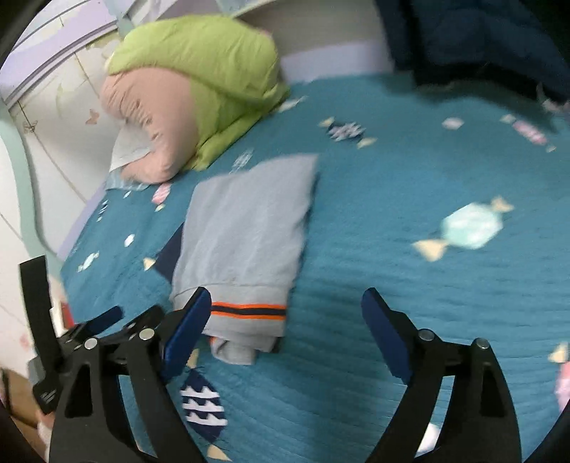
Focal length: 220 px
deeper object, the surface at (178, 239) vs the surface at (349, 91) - The surface at (349, 91)
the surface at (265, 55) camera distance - 47.9 centimeters
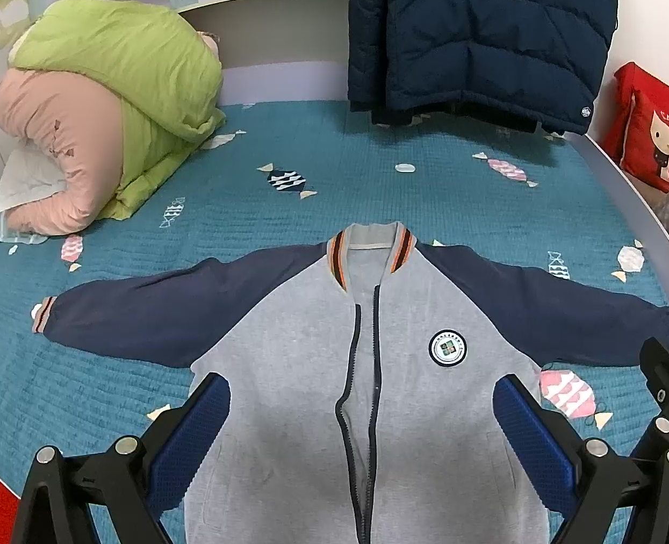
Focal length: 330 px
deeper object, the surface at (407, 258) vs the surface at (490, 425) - The surface at (407, 258)
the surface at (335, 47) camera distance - 81.6 centimeters
